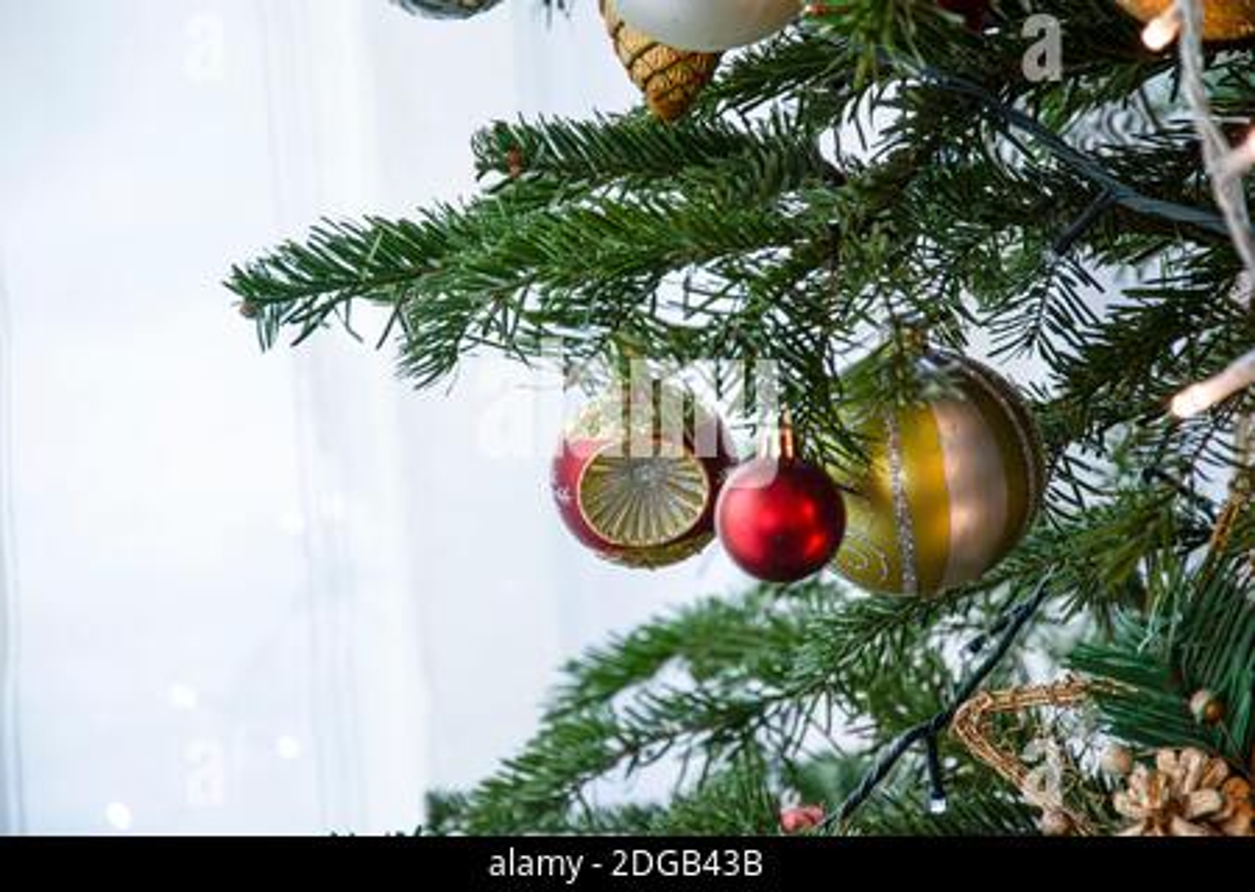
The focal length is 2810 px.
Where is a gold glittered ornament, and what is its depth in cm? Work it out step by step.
Pixel: (941, 483)
Edges: (877, 589), (1002, 380)
Size in the image = √((1002 - 877)² + (589 - 380)²) = 244 px
Real size ≈ 8.1 cm
Depth = focal length × real size / size in the image = 2810 × 8.1 / 244 = 93.3 cm
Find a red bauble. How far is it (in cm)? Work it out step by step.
Pixel: (640, 483)
Edges: (553, 489), (726, 475)
Size in the image = √((726 - 553)² + (489 - 475)²) = 174 px
Real size ≈ 5.9 cm
Depth = focal length × real size / size in the image = 2810 × 5.9 / 174 = 95.3 cm
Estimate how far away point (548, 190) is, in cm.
99.7
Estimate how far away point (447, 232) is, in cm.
97.5
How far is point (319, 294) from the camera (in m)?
0.969
